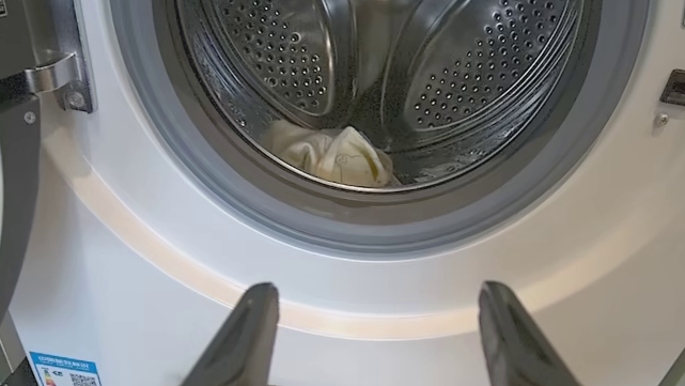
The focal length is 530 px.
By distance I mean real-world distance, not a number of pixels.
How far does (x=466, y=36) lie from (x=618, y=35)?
0.343ft

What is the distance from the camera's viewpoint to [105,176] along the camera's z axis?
41.7cm

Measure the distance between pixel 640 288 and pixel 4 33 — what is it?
460 millimetres

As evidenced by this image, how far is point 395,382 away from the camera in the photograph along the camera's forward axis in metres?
0.48

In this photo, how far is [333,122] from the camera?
43.9 centimetres

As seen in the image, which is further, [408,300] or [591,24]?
[408,300]

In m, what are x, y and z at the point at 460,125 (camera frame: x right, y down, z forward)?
(0.091, -0.051, 0.402)

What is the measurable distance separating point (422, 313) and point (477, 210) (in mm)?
114

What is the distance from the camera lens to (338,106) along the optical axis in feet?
1.42

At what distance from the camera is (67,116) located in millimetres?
392

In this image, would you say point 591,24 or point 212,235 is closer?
point 591,24

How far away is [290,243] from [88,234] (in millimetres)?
161

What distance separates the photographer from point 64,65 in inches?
14.05

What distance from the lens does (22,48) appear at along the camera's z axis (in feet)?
1.05

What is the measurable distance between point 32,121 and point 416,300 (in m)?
0.31

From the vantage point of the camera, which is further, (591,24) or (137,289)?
(137,289)

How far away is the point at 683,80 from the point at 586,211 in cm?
11.0

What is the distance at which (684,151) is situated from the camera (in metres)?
0.34

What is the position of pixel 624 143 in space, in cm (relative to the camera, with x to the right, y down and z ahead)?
(19.4, -3.3, 34.6)

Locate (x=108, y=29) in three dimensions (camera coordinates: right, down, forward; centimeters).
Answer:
(-15.2, -10.6, 35.3)

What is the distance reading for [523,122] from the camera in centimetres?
38.0
